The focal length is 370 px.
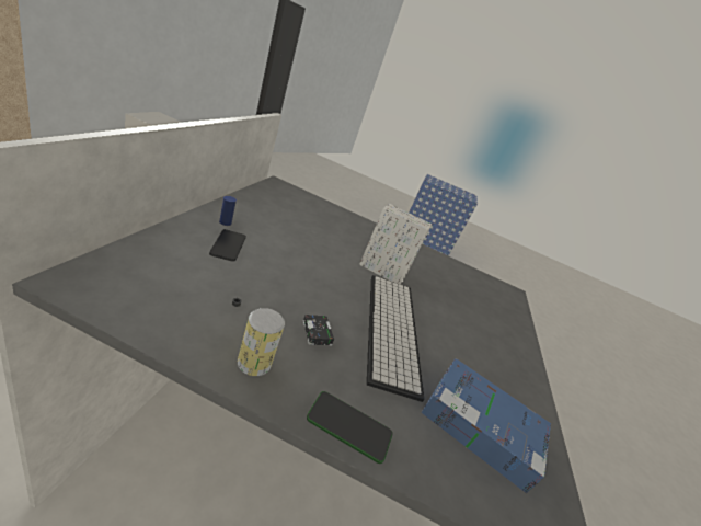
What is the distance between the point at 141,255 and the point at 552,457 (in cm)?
103.8

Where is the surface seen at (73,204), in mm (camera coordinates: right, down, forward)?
(-588, -125, 780)

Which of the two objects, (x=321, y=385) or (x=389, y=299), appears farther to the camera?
(x=389, y=299)

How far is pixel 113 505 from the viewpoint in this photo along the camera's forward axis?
1.190 metres

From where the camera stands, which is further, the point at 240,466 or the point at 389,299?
the point at 240,466

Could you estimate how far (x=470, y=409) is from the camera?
743mm

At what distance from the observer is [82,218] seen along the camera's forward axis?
81.7cm

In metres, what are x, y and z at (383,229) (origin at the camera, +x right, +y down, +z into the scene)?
(0.103, -0.103, 1.125)

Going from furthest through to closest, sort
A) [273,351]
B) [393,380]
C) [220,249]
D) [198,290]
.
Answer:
[220,249] → [198,290] → [393,380] → [273,351]

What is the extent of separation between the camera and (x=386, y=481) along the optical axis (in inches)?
24.38

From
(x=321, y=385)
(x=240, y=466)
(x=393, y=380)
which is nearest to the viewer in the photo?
(x=321, y=385)

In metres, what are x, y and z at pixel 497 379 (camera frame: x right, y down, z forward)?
(0.381, 0.302, 0.949)

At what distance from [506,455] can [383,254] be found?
63.4 cm

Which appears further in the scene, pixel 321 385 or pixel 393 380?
pixel 393 380

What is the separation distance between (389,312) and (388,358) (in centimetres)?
17.5

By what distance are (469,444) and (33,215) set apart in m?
0.962

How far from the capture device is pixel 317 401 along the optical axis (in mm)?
696

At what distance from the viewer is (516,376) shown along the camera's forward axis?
3.239 feet

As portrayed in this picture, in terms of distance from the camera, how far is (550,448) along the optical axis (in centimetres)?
80.9

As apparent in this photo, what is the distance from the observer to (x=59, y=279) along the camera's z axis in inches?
29.11

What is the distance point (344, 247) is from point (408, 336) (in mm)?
441

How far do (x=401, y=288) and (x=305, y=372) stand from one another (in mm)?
475

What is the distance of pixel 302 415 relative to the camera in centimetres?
67.0
